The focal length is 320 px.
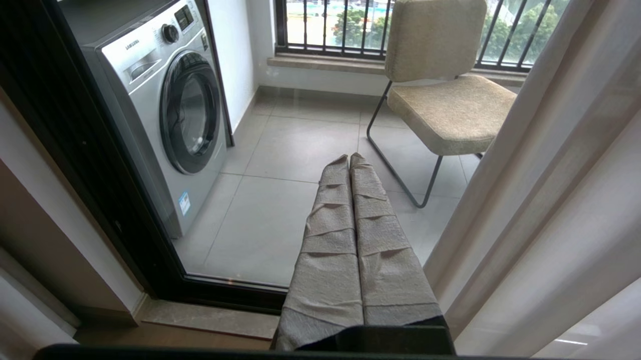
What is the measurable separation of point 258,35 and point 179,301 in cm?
147.2

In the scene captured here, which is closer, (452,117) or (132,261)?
(132,261)

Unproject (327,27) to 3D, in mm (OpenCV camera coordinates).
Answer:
(26, -952, 1914)

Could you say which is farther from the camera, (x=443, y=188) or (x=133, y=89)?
(x=443, y=188)

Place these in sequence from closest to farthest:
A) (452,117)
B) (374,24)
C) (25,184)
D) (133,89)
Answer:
(25,184) → (133,89) → (452,117) → (374,24)

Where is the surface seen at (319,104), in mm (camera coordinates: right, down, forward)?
(-21, -524, 2079)

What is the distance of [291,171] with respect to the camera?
167.7 centimetres

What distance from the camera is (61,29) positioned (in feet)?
1.92

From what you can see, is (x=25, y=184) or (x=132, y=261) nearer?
(x=25, y=184)

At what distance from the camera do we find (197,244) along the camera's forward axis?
1.37 metres

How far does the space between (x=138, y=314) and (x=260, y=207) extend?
0.64 metres

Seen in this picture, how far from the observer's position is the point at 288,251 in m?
1.36

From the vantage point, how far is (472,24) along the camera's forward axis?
5.102 ft

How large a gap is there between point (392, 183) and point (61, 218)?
134.1 centimetres

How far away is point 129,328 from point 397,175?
1324mm

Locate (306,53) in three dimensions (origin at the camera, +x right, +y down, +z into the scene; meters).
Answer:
(-0.105, -0.832, 2.002)

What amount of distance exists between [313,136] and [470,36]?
0.97 meters

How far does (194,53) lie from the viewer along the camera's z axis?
3.881ft

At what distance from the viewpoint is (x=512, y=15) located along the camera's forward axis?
69.50 inches

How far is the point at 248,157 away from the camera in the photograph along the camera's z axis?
1.74m

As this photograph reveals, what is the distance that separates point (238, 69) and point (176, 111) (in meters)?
0.72

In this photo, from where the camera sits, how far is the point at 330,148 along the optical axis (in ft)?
5.96

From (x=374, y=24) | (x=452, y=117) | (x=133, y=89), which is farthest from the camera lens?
(x=374, y=24)
